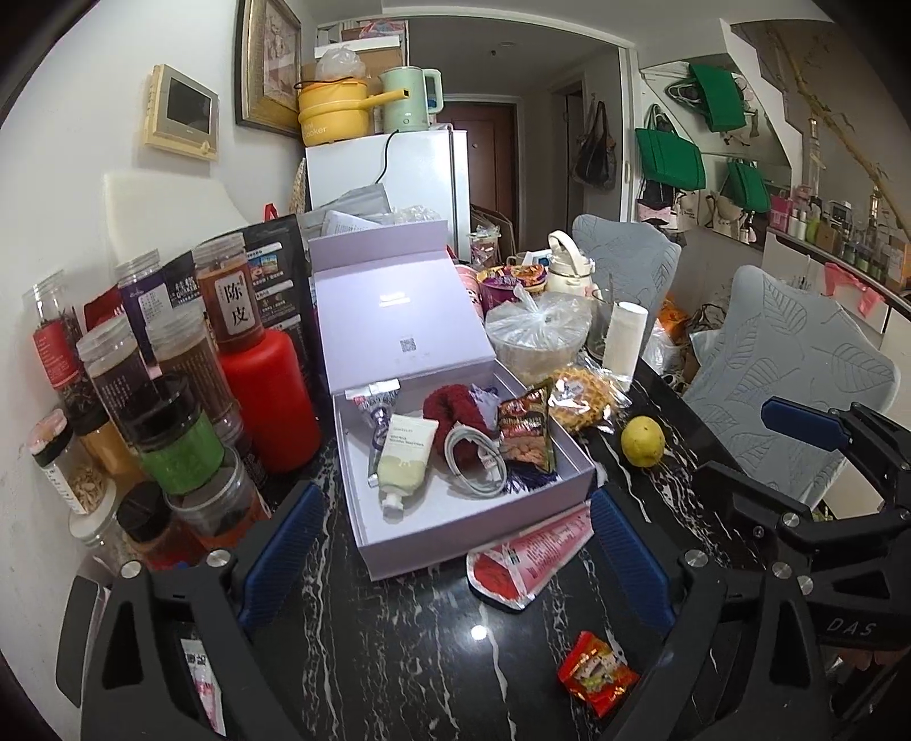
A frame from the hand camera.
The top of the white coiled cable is 63 mm above the work surface.
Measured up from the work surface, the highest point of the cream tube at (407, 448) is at 49 mm.
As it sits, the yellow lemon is 52 mm tall.
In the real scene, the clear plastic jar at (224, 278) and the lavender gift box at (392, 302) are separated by 254 mm, point to point.
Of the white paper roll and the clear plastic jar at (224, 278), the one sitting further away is the white paper roll.
